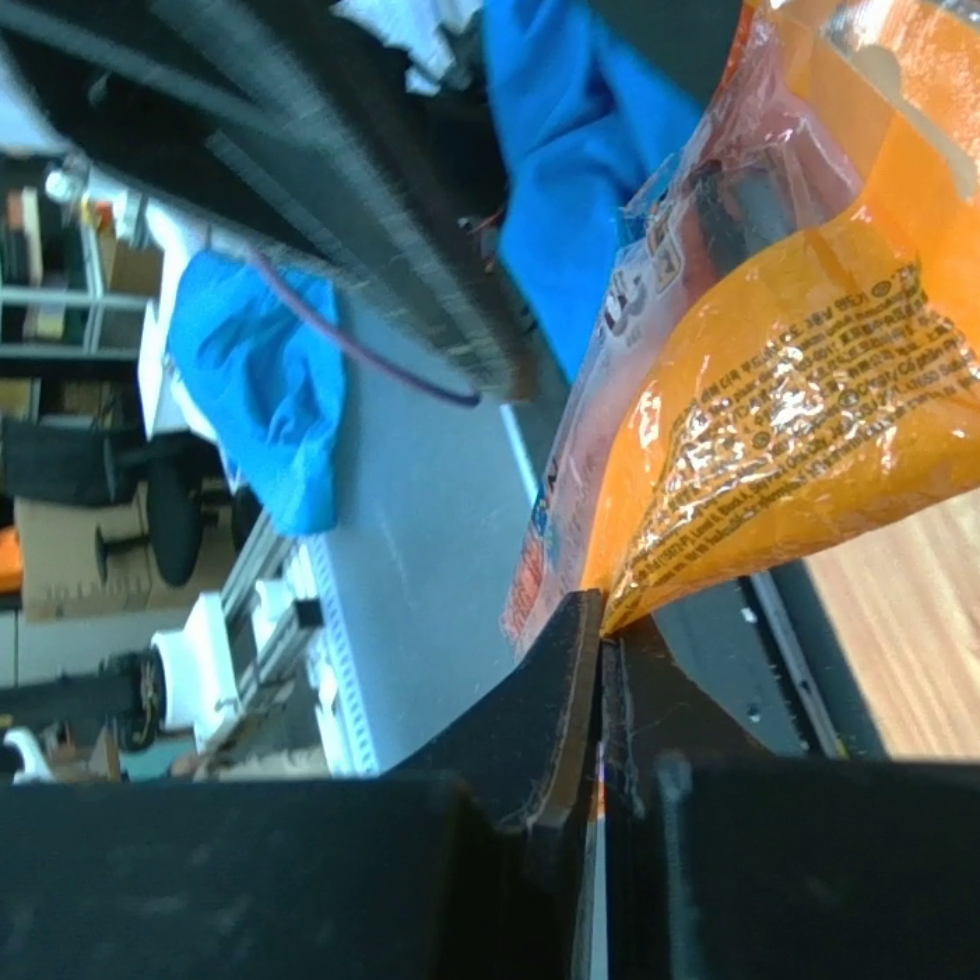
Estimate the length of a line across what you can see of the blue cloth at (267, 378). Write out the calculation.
Actual span ≈ 24.8 cm
Opposite edges: (194, 258), (333, 485)
Span in pixels = √((333 - 194)² + (485 - 258)²) = 266 px
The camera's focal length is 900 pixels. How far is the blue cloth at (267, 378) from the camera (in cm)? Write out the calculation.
Depth = focal length · actual span / span in pixels = 900 · 24.8 / 266 = 83.9 cm
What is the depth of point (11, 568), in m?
3.53
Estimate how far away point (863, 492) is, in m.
0.11
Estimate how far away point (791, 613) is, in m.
0.39
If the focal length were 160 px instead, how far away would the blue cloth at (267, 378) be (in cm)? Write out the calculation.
Depth = focal length · actual span / span in pixels = 160 · 24.8 / 266 = 14.9 cm
